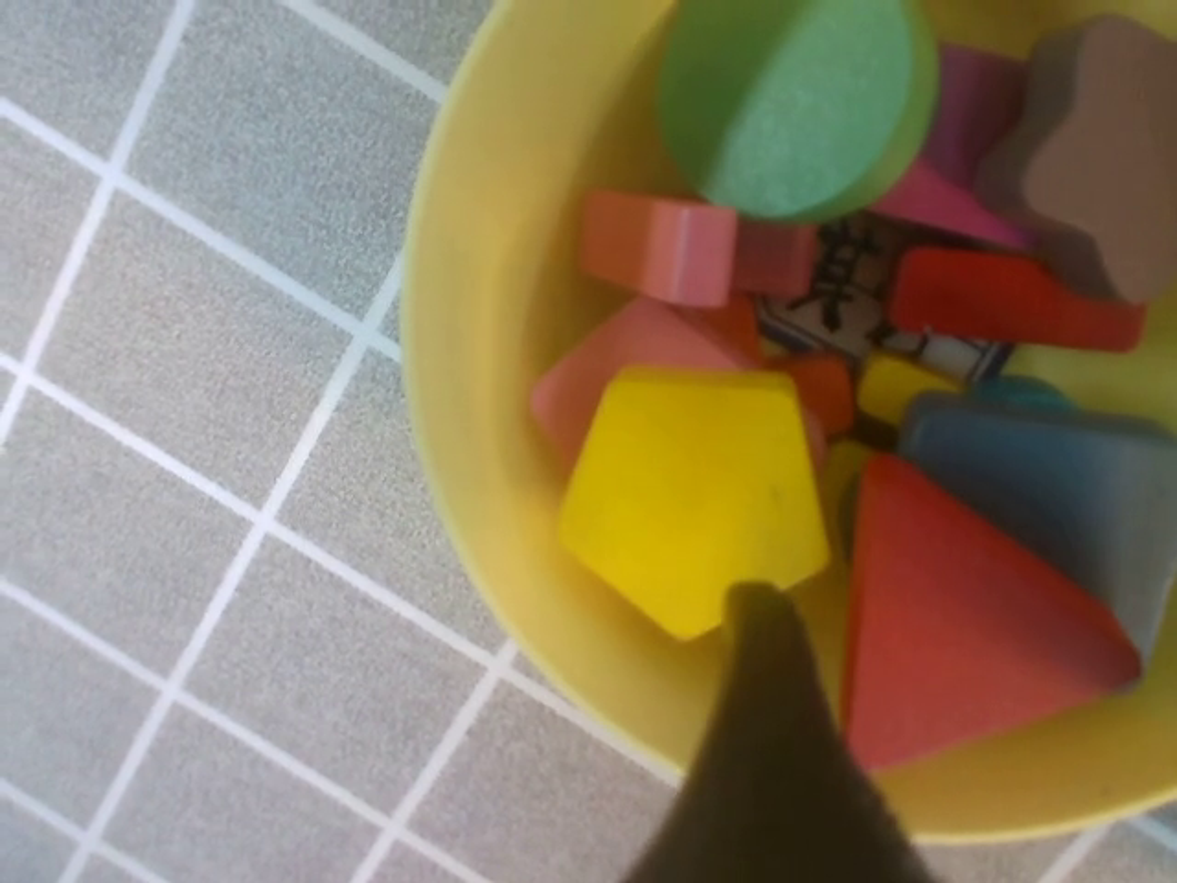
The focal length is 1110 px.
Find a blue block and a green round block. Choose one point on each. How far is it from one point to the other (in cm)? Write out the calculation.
Blue block: at (1067, 486), depth ~ 13.2 cm
Green round block: at (795, 102), depth ~ 13.4 cm
Difference across the image ~ 5.6 cm
Depth difference = 13.4 - 13.2 = 0.2 cm
Total distance = sqrt(difference across the image**2 + depth difference**2) = sqrt(5.6**2 + 0.2**2) = 5.6 cm
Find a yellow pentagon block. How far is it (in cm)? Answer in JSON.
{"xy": [697, 503], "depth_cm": 13.8}
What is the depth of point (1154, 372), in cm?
15.4
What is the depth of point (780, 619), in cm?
10.5
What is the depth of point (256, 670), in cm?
20.0
